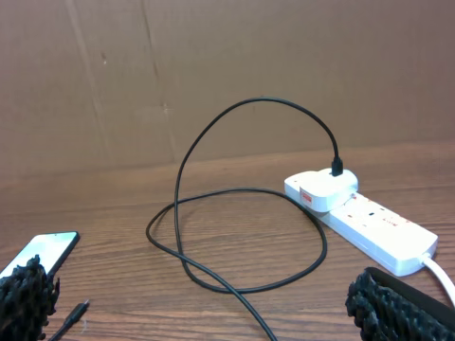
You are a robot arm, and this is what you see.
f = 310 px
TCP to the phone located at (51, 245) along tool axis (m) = 0.277
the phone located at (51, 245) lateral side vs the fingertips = left
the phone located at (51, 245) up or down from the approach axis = down
